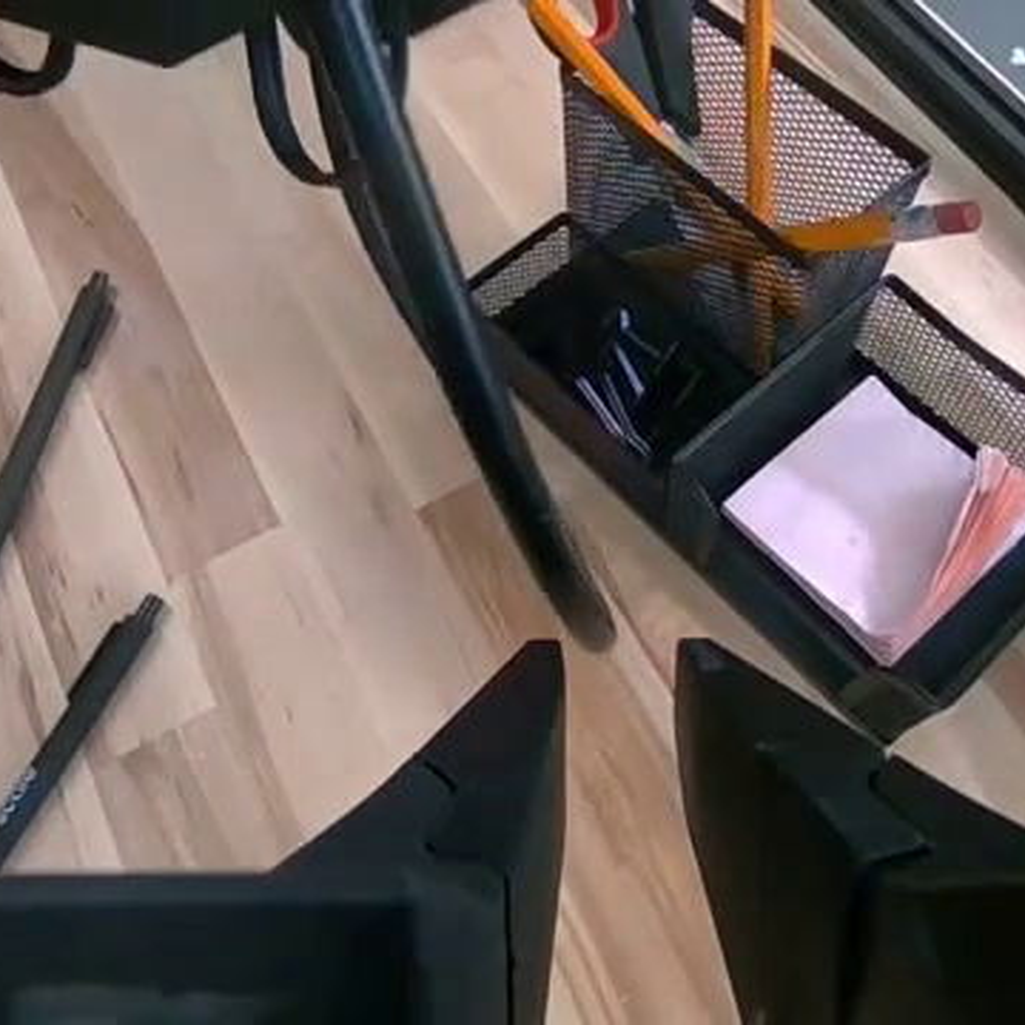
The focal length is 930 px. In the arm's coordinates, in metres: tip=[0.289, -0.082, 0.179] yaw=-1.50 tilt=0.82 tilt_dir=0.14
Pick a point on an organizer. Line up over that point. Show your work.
Organizer: pixel (755, 374)
Spot straight below the gripper: (629, 851)
Error right in the picture ≈ 0.046 m
Error up in the picture ≈ 0.142 m
Picture right, in the arm's axes = (cos(yaw), sin(yaw)) = (cos(-1.50), sin(-1.50)) = (0.071, -0.997)
Picture up, in the arm's axes = (-sin(yaw), cos(yaw)) = (0.997, 0.071)
Move = error right × picture right + error up × picture up = 0.046 × (0.071, -0.997) + 0.142 × (0.997, 0.071) = (0.145, -0.036) m
Goal = tip + move = (0.289, -0.082) + (0.145, -0.036) = (0.434, -0.118) m
Distance to move = √(0.145² + (-0.036)²) = 0.149 m
Lined up before the move (within 0.02 m)? 0.149 ≥ 0.02, so no
